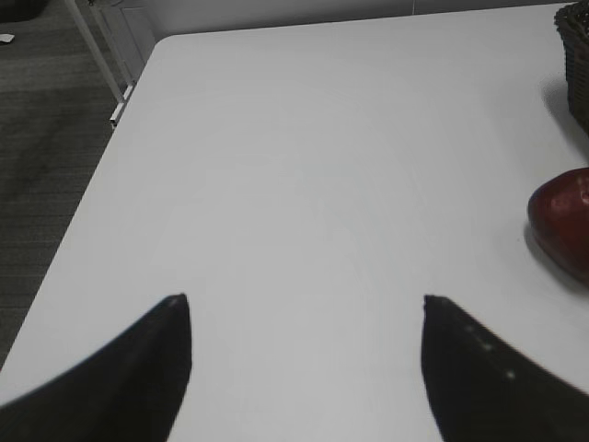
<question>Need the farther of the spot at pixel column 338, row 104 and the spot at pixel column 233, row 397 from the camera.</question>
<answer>The spot at pixel column 338, row 104 lies farther out.</answer>
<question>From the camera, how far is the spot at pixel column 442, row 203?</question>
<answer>The camera is 40.6 cm from the spot at pixel column 442, row 203.</answer>
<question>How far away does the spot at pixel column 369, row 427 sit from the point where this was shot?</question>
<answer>About 29.9 cm.</answer>
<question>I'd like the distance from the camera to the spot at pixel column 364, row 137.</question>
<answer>That's 46.6 cm.</answer>
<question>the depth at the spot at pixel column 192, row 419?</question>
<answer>Approximately 30.9 cm.</answer>
